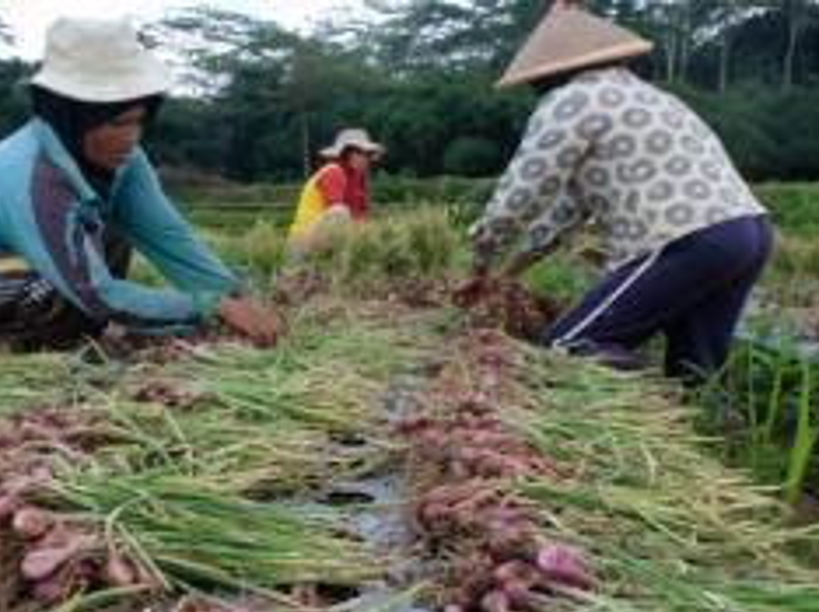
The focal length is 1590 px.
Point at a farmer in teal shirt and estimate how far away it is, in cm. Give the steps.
Position in the image: (75, 215)
Endpoints: (61, 344), (92, 22)
Size in the image = sqrt((92 - 61)^2 + (344 - 22)^2) = 323 px
Physical size: about 75.7 cm
Depth = focal length * physical size / size in the image = 1590 * 75.7 / 323 = 372.6 cm
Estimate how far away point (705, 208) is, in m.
3.73
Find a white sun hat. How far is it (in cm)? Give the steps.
Position in the image: (99, 61)
Endpoints: (43, 54), (169, 75)
Size in the image = sqrt((169 - 43)^2 + (75 - 54)^2) = 128 px
Physical size: about 29.1 cm
Depth = focal length * physical size / size in the image = 1590 * 29.1 / 128 = 361.5 cm
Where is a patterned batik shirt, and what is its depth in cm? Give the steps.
Position in the image: (614, 173)
Endpoints: (495, 190), (729, 159)
Size in the image = sqrt((729 - 495)^2 + (190 - 159)^2) = 236 px
Physical size: about 56.5 cm
Depth = focal length * physical size / size in the image = 1590 * 56.5 / 236 = 380.7 cm
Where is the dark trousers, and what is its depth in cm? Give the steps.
Position in the image: (673, 299)
Endpoints: (572, 351), (771, 243)
Size in the image = sqrt((771 - 572)^2 + (351 - 243)^2) = 226 px
Physical size: about 54.2 cm
Depth = focal length * physical size / size in the image = 1590 * 54.2 / 226 = 381.3 cm
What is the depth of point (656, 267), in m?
3.77
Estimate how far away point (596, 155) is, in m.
3.85
